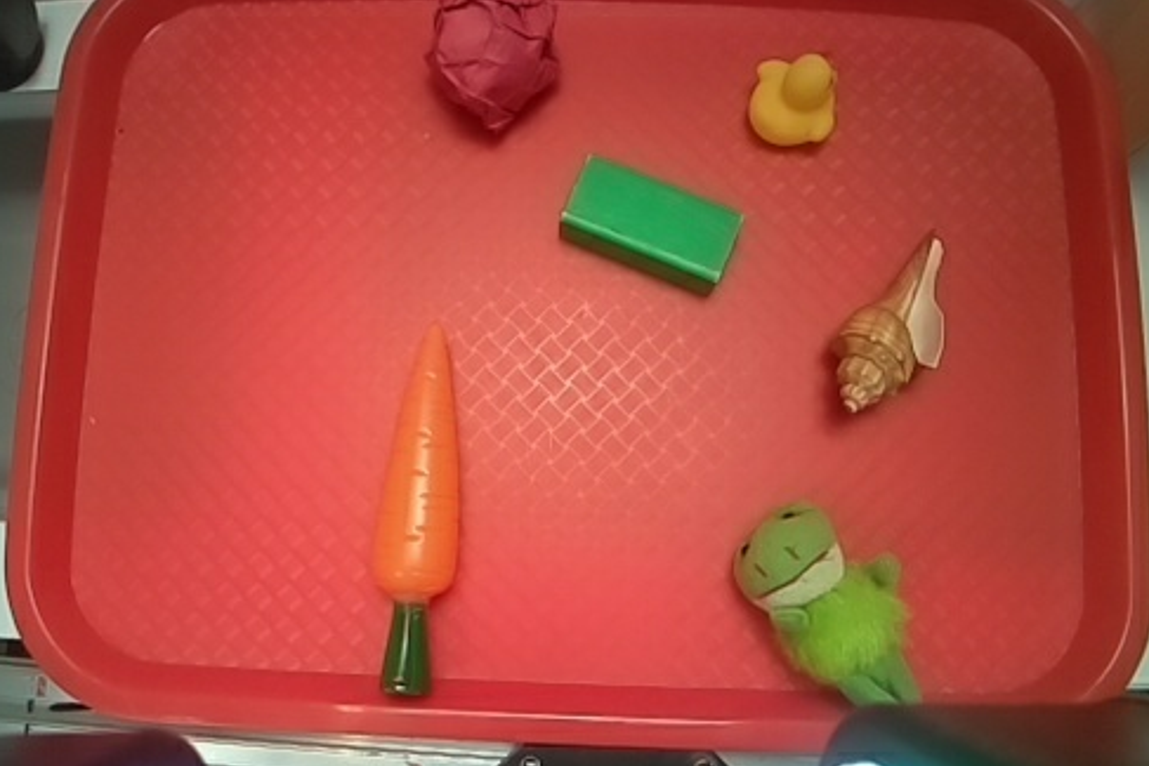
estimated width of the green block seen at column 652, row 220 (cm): 3
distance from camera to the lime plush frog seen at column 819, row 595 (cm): 25
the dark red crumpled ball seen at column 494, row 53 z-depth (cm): 27
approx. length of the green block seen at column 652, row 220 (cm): 6
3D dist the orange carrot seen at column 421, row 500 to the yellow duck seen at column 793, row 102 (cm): 20
